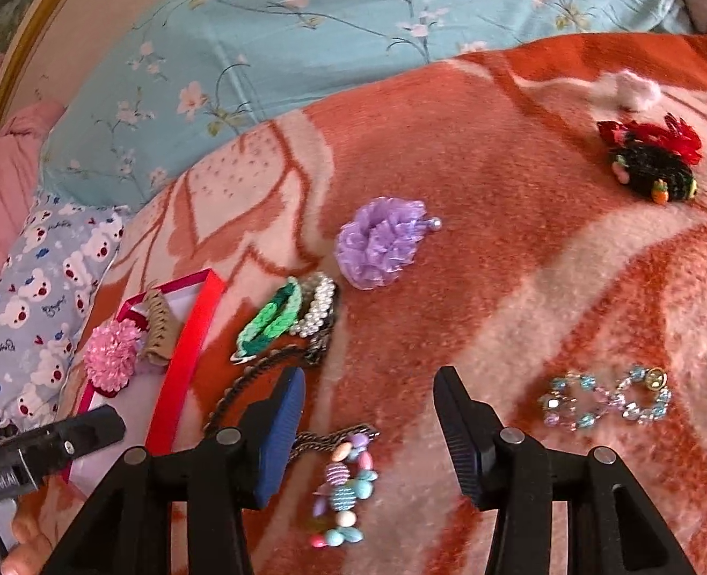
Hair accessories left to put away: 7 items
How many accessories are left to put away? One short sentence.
There are 7 items left to put away.
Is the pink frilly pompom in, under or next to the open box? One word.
In
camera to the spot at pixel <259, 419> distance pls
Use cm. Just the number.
8.7
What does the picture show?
A black robot gripper is over an orange and cream blanket scattered with hair ties, beaded bracelets and an open pink box.
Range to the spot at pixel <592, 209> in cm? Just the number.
17.8
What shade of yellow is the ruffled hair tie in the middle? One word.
Purple
